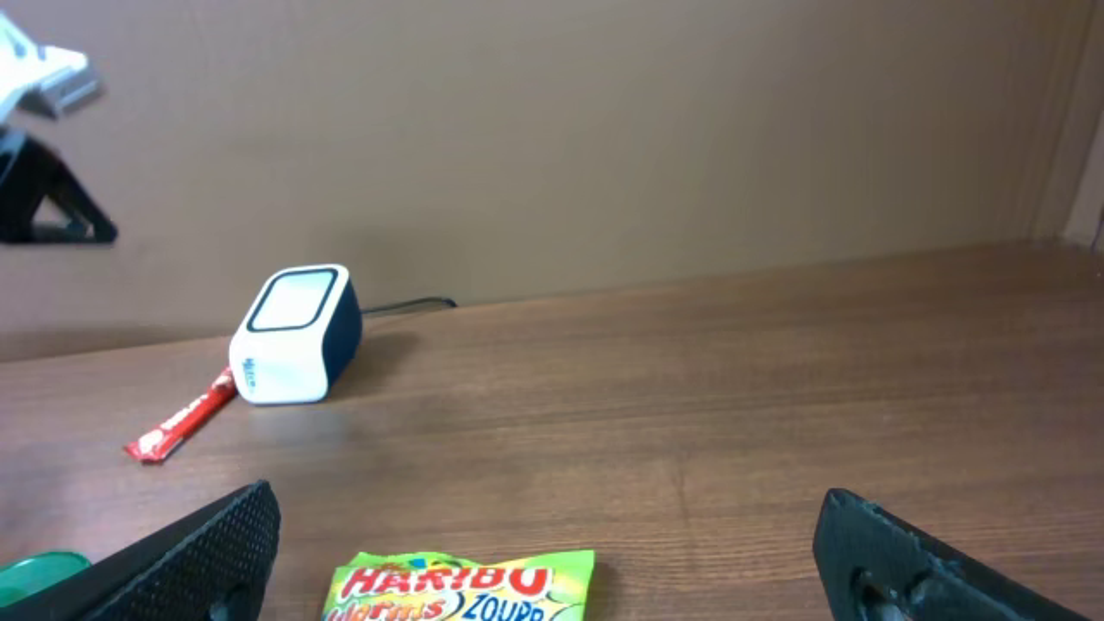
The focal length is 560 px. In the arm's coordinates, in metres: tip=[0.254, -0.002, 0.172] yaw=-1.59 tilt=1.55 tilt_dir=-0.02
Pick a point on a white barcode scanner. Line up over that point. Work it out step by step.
White barcode scanner: at (297, 338)
Going straight down, the gripper lands: below the picture
Error right in the picture ≈ -0.233 m
Error up in the picture ≈ 0.351 m
Picture right, in the arm's axes = (cos(yaw), sin(yaw)) = (cos(-1.59), sin(-1.59)) = (-0.019, -1.000)
Picture up, in the arm's axes = (-sin(yaw), cos(yaw)) = (1.000, -0.019)
Move = error right * picture right + error up * picture up = -0.233 * (-0.019, -1.000) + 0.351 * (1.000, -0.019) = (0.355, 0.226) m
New position = tip + move = (0.254, -0.002) + (0.355, 0.226) = (0.609, 0.224) m
Distance to move = sqrt(0.355^2 + 0.226^2) = 0.421 m
Already lined up (within 0.02 m)? 0.421 >= 0.02, so no
